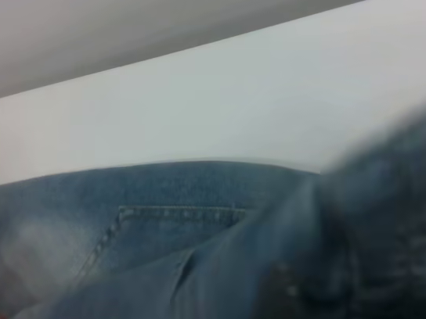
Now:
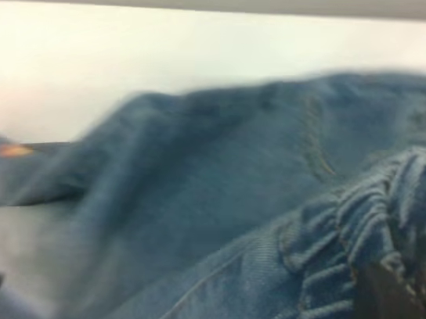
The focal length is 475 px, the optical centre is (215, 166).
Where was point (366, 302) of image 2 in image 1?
on the gripper
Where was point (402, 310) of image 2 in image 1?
on the gripper
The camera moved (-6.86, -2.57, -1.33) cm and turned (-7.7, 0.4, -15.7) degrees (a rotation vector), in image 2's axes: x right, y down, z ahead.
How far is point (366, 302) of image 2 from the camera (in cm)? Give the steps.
Match in image 1: it moves with the camera, so can't triangulate
Depth ≈ 10.9 cm
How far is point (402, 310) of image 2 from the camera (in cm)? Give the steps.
Match in image 1: it moves with the camera, so can't triangulate
Depth ≈ 9.9 cm
